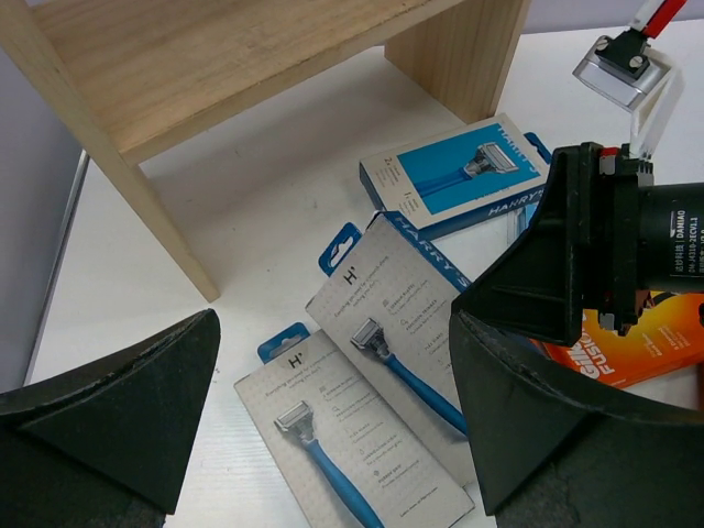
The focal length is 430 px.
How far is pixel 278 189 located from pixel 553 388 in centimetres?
46.7

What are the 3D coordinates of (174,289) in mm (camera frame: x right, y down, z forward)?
(-187, 22, 460)

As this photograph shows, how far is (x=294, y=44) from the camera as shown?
0.308 m

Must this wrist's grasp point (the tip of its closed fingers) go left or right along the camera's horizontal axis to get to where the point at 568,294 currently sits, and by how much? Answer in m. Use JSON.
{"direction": "right", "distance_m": 0.111}

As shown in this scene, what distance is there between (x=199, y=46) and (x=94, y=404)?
0.306 metres

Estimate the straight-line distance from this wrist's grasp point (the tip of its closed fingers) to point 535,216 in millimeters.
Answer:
132

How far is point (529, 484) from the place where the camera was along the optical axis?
0.272 ft

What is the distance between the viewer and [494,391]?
4.05 inches

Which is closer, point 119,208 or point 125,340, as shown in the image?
point 125,340

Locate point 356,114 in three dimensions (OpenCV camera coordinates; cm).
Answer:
(1.0, -20.2, 56.8)

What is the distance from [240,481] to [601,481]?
1.211ft

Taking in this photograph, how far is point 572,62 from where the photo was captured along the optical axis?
600 mm

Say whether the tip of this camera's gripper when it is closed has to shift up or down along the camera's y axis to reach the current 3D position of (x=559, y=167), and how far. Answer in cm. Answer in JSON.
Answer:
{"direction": "up", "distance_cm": 6.6}

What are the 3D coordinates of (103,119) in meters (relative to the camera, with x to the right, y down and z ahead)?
(-0.160, -0.098, 0.279)

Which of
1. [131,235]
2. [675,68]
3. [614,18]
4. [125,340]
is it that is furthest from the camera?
[614,18]

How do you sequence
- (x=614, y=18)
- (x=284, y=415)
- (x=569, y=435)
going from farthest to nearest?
1. (x=614, y=18)
2. (x=284, y=415)
3. (x=569, y=435)

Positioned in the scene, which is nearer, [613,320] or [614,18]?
[613,320]

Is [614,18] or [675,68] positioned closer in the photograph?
[675,68]

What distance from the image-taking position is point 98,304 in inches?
17.95

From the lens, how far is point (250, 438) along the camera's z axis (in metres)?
0.386

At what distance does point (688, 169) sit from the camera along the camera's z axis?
0.506 metres

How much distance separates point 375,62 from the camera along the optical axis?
2.019ft

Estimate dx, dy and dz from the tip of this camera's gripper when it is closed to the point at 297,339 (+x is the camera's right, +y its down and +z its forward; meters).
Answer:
(-0.044, 0.049, 0.258)

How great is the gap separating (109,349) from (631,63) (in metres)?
0.477

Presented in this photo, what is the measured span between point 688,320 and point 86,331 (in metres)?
0.566

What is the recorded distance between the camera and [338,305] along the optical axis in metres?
0.346

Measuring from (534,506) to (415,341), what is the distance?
0.239 m
